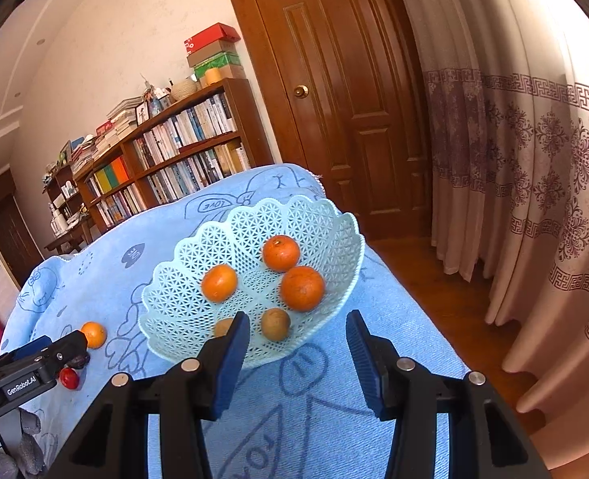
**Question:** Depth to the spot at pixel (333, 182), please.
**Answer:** 133.7 centimeters

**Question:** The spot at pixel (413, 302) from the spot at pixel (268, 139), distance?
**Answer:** 125.4 centimeters

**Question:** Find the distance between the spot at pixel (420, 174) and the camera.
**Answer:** 118.5 centimeters

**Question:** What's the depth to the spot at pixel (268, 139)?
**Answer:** 127.0 centimeters

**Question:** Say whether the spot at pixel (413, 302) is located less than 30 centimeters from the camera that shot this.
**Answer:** yep

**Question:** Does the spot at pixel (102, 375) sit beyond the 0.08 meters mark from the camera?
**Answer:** yep

